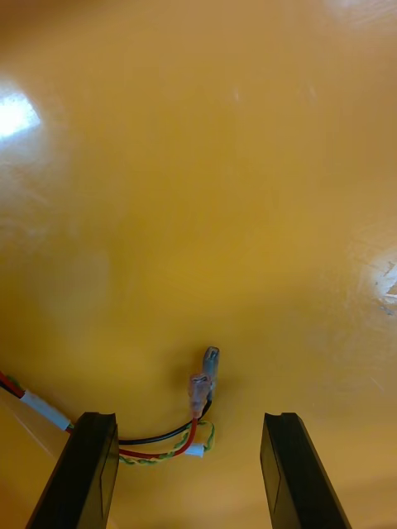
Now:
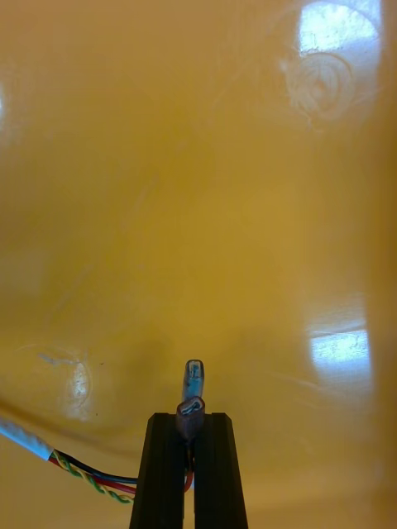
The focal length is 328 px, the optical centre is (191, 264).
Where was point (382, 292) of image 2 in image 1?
out of view
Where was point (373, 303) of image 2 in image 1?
out of view
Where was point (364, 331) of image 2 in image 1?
out of view
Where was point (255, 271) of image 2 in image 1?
out of view
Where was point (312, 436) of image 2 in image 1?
out of view
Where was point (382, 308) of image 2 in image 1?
out of view
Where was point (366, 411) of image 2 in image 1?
out of view
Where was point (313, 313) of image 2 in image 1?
out of view
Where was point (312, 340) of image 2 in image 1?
out of view
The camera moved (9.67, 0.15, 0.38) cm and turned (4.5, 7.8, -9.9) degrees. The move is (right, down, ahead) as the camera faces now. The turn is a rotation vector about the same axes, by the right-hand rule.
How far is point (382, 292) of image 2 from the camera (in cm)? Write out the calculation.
Match in image 1: out of view, so can't triangulate
Depth by eye ≈ 11.0 cm
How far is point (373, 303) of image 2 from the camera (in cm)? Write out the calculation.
Match in image 1: out of view, so can't triangulate
Depth by eye ≈ 11.2 cm
